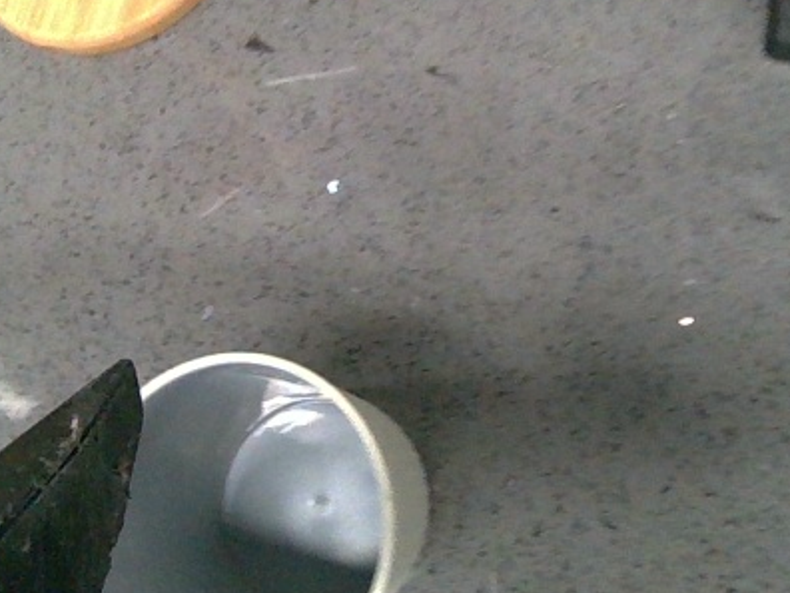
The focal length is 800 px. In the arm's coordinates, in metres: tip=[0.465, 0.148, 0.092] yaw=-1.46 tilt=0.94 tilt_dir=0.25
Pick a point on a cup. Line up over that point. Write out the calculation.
Cup: at (276, 522)
Spot straight below the gripper: (507, 481)
Gap right in the image ≈ -0.078 m
Gap up in the image ≈ -0.014 m
Image right, in the arm's axes = (cos(yaw), sin(yaw)) = (cos(-1.46), sin(-1.46)) = (0.111, -0.994)
Image up, in the arm's axes = (-sin(yaw), cos(yaw)) = (0.994, 0.111)
Move = gap right × image right + gap up × image up = -0.078 × (0.111, -0.994) + (-0.014) × (0.994, 0.111) = (-0.023, 0.076) m
Goal = tip + move = (0.465, 0.148) + (-0.023, 0.076) = (0.442, 0.224) m
Length of the move = √((-0.023)² + 0.076²) = 0.079 m
Lined up to begin with (within 0.02 m)? 0.079 ≥ 0.02, so no
